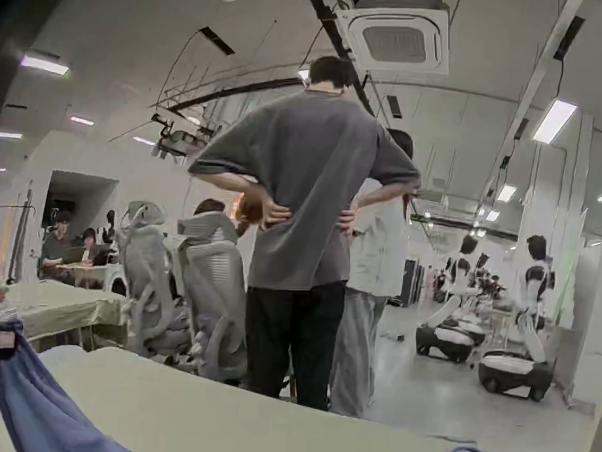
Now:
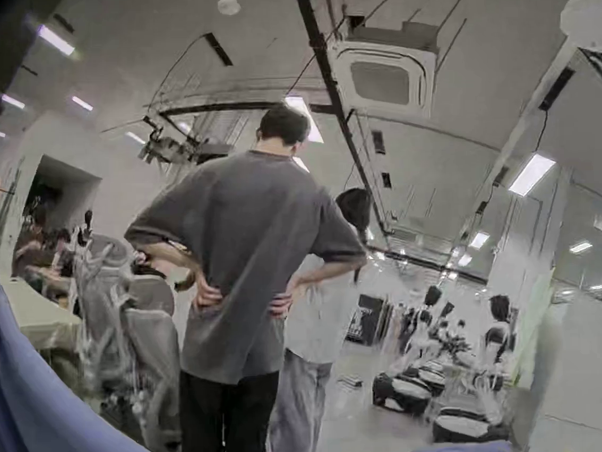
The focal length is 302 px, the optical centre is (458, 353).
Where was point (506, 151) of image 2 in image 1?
[525, 103]
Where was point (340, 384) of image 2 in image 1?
[383, 339]
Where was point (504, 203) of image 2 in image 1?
[528, 153]
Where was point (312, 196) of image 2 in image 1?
[369, 123]
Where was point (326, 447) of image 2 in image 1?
[378, 391]
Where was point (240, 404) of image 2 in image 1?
[310, 315]
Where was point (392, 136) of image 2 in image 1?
[407, 100]
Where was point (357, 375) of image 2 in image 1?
[398, 330]
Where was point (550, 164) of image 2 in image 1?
[571, 109]
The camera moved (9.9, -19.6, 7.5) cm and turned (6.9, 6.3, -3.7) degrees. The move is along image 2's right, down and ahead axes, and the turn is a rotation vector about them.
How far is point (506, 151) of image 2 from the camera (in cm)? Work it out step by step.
Same point in image 1: (525, 103)
Lens distortion: too large to triangulate
Depth ≈ 410.9 cm
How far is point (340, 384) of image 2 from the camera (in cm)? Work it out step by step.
Same point in image 1: (383, 339)
Lens distortion: too large to triangulate
Depth ≈ 379.5 cm
